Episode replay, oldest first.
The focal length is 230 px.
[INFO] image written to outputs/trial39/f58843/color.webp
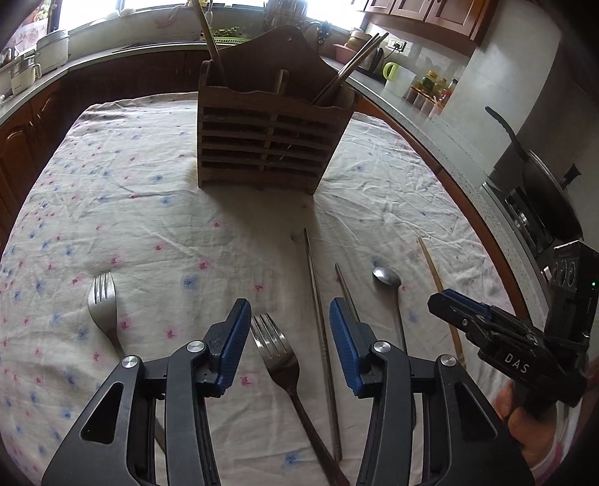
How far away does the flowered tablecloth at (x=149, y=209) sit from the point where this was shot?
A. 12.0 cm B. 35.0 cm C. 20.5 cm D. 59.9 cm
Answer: C
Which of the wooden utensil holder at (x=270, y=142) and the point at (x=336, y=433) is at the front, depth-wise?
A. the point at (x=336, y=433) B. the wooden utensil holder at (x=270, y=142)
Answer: A
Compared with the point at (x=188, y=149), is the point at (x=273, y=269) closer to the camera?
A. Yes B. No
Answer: A
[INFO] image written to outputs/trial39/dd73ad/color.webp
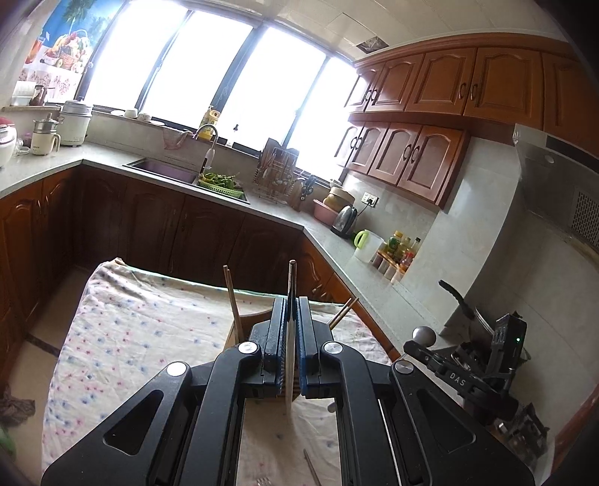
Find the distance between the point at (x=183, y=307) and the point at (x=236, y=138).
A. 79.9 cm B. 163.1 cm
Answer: B
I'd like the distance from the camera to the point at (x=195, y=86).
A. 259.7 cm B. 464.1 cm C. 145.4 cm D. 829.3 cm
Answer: C
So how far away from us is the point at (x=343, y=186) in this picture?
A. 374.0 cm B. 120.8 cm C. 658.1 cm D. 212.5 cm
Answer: D
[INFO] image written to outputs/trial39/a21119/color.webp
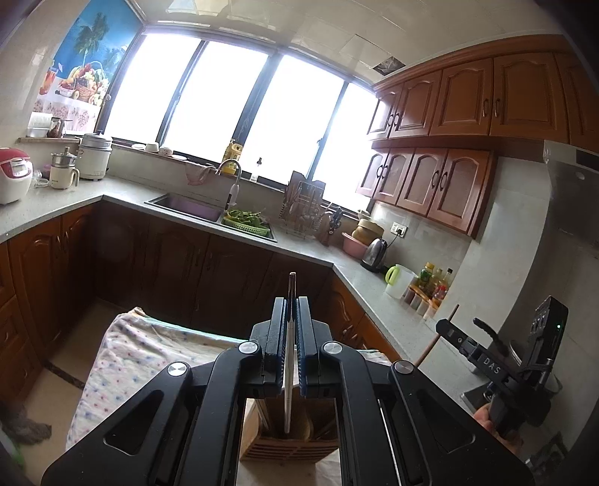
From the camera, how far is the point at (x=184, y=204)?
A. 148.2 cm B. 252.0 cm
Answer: A
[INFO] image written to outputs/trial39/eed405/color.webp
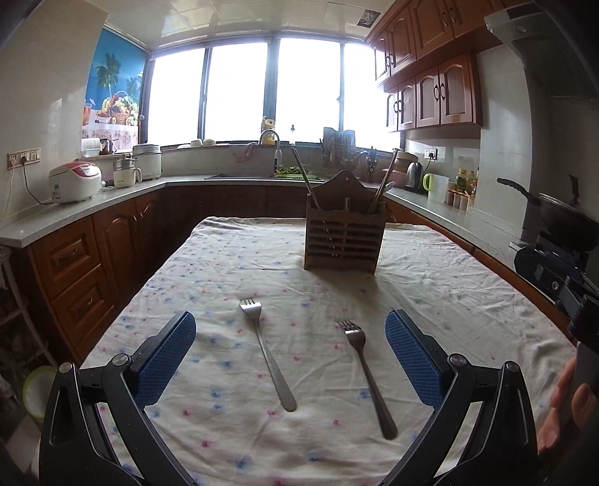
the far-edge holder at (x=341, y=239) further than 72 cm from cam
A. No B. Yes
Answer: A
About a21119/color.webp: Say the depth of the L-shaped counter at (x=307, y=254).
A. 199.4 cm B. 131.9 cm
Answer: B
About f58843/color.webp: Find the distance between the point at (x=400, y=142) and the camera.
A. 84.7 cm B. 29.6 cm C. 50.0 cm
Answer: C
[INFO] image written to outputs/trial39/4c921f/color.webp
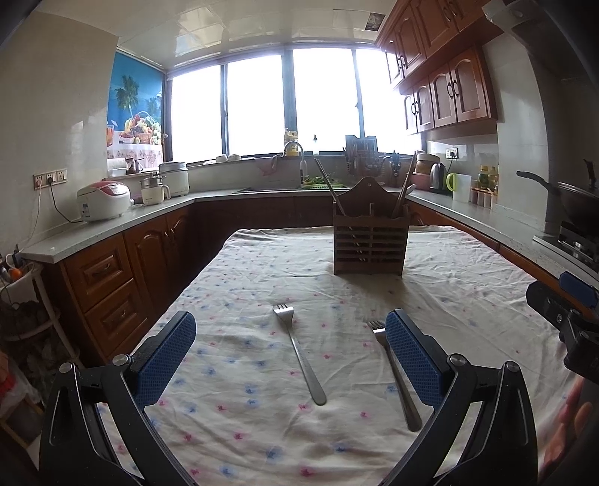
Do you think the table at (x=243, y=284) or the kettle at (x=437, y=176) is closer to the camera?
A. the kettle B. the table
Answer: B
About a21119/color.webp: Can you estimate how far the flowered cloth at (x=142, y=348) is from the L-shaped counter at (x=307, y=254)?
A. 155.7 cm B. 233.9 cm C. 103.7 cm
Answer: C
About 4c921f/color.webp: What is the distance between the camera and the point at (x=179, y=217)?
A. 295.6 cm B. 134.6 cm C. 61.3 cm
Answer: B
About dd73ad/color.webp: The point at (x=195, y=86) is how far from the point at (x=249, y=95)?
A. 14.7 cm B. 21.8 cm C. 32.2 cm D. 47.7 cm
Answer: D
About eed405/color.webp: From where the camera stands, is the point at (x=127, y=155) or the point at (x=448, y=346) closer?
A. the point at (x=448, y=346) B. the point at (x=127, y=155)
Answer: A
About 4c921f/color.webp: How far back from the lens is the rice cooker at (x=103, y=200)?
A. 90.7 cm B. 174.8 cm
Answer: A
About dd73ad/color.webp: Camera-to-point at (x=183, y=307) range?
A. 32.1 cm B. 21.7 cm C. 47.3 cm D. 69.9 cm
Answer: C
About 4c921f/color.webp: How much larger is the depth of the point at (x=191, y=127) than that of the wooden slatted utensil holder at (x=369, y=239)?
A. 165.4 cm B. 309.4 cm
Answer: A
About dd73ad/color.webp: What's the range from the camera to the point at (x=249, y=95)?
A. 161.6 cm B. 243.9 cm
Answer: A
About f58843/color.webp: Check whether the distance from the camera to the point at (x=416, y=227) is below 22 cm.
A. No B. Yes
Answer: A
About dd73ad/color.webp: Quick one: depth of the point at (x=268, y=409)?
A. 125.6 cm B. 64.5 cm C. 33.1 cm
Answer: C
